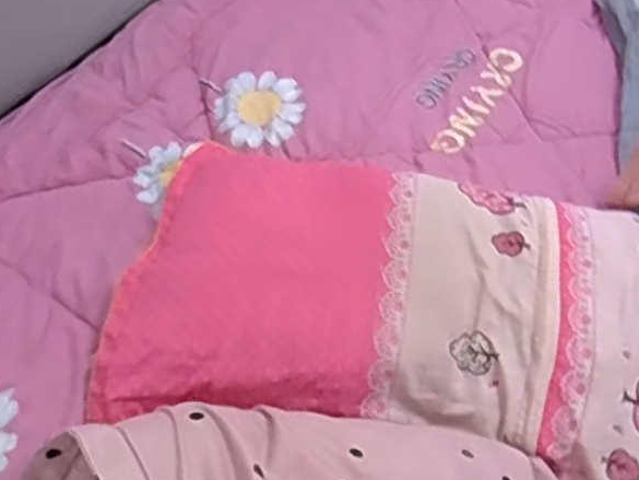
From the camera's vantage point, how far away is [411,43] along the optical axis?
4.109 ft

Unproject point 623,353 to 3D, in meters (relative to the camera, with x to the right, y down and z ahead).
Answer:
(0.319, 0.119, 0.841)

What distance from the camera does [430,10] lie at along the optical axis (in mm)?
1311

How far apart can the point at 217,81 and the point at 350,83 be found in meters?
0.206

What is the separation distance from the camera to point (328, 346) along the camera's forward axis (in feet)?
2.820

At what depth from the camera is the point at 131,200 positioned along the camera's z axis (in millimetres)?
1073

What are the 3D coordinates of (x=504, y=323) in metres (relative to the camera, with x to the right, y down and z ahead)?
(0.197, 0.088, 0.856)

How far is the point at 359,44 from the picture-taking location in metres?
1.244

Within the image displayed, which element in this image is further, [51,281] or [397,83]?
[397,83]

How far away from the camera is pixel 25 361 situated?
3.035ft

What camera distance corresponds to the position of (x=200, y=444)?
25.68 inches

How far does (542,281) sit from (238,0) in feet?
2.421

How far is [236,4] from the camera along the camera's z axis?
1319mm

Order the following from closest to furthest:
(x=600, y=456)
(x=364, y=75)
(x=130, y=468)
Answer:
(x=130, y=468), (x=600, y=456), (x=364, y=75)

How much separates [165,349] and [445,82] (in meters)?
0.603

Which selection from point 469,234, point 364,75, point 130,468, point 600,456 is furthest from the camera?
point 364,75

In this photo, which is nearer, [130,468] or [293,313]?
[130,468]

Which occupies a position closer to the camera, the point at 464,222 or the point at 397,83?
the point at 464,222

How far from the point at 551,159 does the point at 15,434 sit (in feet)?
2.514

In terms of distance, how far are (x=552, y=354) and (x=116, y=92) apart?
2.404 ft

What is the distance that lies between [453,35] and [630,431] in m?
0.694

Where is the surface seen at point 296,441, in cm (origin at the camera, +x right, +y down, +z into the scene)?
(-1.8, 16.4, 67.4)

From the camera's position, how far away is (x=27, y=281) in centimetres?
99.4
